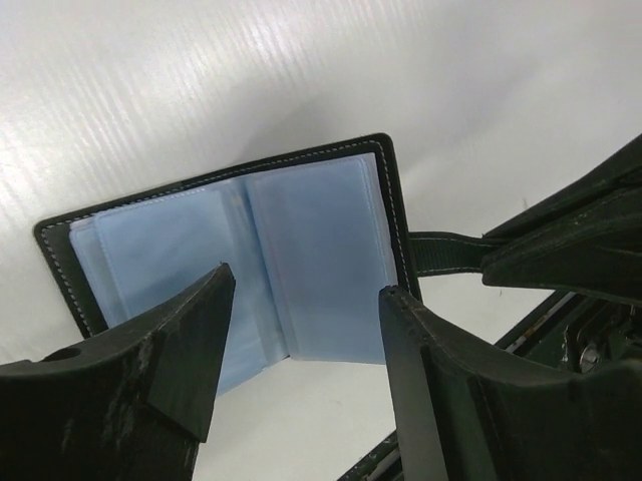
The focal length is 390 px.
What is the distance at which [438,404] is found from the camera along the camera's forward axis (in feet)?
0.26

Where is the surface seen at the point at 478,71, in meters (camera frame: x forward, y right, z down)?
(0.246, 0.098, -0.110)

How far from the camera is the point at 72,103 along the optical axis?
15.0 cm

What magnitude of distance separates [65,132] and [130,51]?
0.136 feet

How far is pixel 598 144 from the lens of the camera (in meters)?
0.32

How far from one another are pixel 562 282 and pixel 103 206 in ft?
0.58

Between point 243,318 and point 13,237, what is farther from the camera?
point 243,318

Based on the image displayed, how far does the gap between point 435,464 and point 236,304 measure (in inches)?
4.83

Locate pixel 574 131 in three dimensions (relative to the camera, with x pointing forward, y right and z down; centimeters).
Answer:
(30.3, 19.5, -8.9)

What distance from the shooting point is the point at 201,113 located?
0.565 ft

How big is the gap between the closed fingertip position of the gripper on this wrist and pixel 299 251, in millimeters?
31

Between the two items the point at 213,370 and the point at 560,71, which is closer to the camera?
the point at 213,370

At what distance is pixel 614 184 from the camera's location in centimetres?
11.5

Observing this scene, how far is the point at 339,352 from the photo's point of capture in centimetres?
18.6

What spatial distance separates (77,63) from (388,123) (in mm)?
149

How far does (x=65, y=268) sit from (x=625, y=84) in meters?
0.42

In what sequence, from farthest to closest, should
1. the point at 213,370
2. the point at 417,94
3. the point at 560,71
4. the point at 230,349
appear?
1. the point at 560,71
2. the point at 417,94
3. the point at 230,349
4. the point at 213,370

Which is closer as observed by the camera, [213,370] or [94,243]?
[213,370]

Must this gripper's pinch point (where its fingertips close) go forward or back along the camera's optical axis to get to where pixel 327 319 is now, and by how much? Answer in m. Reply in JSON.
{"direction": "forward", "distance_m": 0.033}

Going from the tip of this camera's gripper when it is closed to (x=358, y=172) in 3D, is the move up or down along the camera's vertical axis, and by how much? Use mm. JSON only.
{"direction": "up", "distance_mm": 47}

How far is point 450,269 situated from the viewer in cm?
15.6

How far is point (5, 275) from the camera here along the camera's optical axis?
0.15 meters

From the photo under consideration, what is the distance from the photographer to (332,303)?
0.18m

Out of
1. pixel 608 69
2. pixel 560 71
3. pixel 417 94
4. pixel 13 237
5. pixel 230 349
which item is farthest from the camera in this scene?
pixel 608 69

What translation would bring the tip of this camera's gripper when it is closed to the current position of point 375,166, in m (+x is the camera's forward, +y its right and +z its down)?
(0.001, 0.026, -0.049)

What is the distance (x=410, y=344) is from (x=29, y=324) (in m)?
0.15

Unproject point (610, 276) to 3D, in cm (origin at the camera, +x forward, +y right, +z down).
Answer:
(13.2, 9.7, 1.0)
